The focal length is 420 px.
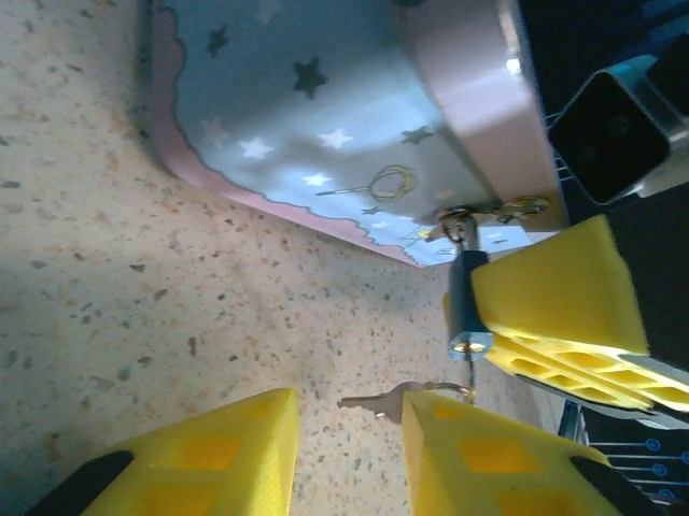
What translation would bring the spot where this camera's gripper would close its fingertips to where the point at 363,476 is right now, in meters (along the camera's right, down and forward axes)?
(0.005, 0.041, 0.050)

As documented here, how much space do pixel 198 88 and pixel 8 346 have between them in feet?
0.19

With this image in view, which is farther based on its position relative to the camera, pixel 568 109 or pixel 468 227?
pixel 568 109

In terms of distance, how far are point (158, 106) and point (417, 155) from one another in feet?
0.19

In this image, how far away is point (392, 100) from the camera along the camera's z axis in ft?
0.25

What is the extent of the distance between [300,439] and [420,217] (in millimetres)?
75

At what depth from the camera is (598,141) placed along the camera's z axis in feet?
0.53

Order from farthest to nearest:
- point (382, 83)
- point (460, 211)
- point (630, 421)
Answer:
point (630, 421) > point (460, 211) > point (382, 83)

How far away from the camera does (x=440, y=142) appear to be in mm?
89

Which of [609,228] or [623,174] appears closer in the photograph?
[609,228]

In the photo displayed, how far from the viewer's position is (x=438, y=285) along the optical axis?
245 mm

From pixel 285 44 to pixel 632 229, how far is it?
0.302 ft

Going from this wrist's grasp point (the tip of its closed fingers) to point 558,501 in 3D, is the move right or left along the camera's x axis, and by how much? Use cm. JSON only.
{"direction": "right", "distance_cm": 2.8}

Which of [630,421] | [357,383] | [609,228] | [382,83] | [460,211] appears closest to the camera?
[382,83]

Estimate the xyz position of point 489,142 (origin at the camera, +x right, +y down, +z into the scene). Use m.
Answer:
(0.031, -0.025, 0.090)

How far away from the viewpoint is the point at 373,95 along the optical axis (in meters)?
0.07

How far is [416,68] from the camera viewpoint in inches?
2.69

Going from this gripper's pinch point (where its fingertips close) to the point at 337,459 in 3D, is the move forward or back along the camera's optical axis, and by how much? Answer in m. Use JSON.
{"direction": "forward", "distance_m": 0.040}

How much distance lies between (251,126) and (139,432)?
6.5 cm

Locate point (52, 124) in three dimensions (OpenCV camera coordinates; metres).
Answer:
(-0.057, -0.026, 0.081)

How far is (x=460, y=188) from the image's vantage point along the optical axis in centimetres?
11.1

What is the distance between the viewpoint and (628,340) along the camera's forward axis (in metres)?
0.09

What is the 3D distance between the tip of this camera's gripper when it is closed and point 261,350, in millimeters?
34

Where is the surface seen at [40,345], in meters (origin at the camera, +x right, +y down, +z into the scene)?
(-0.053, 0.015, 0.072)

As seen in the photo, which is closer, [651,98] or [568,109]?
[651,98]

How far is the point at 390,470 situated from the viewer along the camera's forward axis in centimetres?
15.9

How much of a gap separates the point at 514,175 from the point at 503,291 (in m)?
0.03
